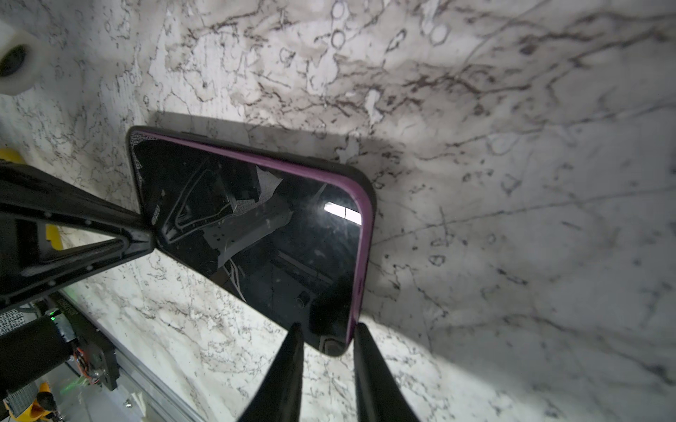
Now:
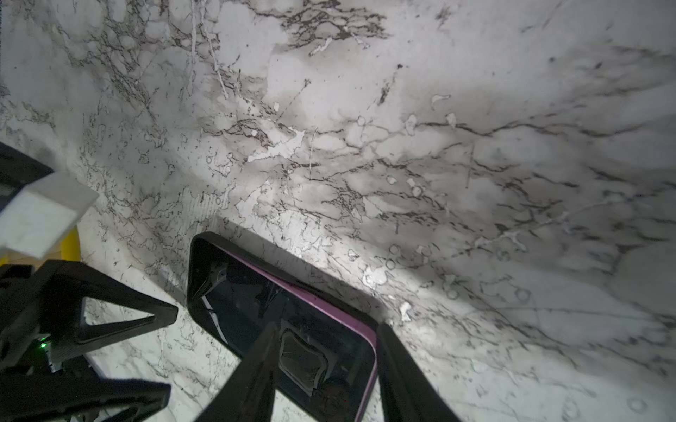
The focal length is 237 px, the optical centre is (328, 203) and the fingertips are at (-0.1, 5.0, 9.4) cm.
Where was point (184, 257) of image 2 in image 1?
[126, 173]
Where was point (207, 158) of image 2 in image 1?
[105, 26]
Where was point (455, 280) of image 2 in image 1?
[439, 5]
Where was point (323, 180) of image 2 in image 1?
out of view
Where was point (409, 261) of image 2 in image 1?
[364, 16]
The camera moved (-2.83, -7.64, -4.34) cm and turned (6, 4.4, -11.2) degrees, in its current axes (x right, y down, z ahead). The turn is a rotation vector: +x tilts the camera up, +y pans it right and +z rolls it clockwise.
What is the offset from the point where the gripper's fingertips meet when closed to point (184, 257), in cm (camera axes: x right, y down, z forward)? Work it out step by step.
Match in image 1: (126, 173)
Lens distortion: small
With the camera's turn undone = (126, 173) rotated by (-6, -4.4, 11.2) degrees = (104, 154)
Disparity in y = 154 − 257 = -103 px
Pixels from centre = 154 − 203 = -49 px
Depth = (focal length × move down − pixels from centre × move ahead) / disparity = (237 × (-7.64) − (-49) × (-4.34)) / (-103) = (-1810.68 − 212.66) / (-103) = -2023.34 / (-103) = 19.6 cm
Right of the camera ≈ -11.9 cm
Down from the camera ≈ 4.3 cm
Offset = (right, down, depth) − fingertips = (-11.9, 4.3, 19.6) − (-0.1, 5.0, 9.4) = (-11.8, -0.7, 10.2) cm
Would closing now pinch that exact spot? no
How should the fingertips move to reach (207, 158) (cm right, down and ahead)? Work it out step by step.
Match in image 1: (105, 26)
Lens distortion: small
With the camera's turn undone = (105, 26) rotated by (-6, -4.4, 11.2) degrees = (126, 11)
Disparity in y = 11 − 158 = -147 px
Pixels from centre = 11 − 203 = -192 px
Depth = (focal length × move down − pixels from centre × move ahead) / disparity = (237 × (-7.64) − (-192) × (-4.34)) / (-147) = (-1810.68 − 833.28) / (-147) = -2643.96 / (-147) = 18.0 cm
Right of the camera ≈ -9.2 cm
Down from the camera ≈ -3.2 cm
Offset = (right, down, depth) − fingertips = (-9.2, -3.2, 18.0) − (-0.1, 5.0, 9.4) = (-9.1, -8.2, 8.6) cm
Would closing now pinch that exact spot? no
